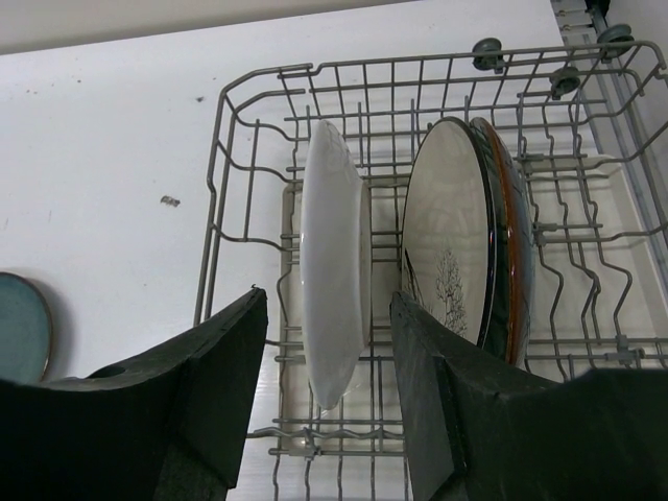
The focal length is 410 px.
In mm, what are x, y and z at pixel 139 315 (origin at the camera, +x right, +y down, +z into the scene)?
(-247, 82, 493)

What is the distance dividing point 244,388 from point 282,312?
0.310 metres

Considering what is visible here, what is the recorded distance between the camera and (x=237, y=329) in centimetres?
10.9

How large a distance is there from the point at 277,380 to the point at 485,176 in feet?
0.958

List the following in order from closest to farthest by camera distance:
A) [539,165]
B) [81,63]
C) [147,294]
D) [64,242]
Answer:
[539,165] < [147,294] < [64,242] < [81,63]

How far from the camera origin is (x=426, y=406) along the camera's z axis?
3.37 inches

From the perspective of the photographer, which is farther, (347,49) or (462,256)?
(347,49)

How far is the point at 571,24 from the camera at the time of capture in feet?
1.958

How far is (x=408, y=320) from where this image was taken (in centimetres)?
11.1

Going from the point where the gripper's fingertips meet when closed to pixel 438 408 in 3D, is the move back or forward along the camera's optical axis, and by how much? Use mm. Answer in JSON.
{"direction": "back", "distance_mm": 75}

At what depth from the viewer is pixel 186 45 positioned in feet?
2.123

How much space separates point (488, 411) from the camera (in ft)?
0.160

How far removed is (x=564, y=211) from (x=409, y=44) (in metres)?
0.338

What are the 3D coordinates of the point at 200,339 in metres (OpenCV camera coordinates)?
(-0.033, 0.022, 0.096)

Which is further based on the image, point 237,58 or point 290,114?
point 237,58

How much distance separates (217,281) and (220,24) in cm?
43.4

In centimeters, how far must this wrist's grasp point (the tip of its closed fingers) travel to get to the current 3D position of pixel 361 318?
12.2

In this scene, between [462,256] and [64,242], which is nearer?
[462,256]

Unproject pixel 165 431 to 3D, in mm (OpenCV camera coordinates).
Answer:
(-30, 31, 67)

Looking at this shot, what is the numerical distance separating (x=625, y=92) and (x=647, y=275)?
19.5 cm

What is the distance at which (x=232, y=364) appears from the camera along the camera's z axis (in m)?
0.105

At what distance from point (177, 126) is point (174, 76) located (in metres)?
0.098

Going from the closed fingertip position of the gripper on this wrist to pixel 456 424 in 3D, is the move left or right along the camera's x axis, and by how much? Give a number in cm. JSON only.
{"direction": "right", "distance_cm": 2.3}

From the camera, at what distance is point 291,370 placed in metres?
0.402

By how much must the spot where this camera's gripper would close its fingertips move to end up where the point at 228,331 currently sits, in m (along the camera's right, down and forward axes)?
(-0.023, 0.002, -0.047)

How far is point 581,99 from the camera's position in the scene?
452 mm

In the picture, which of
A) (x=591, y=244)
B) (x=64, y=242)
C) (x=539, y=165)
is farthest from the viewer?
(x=64, y=242)
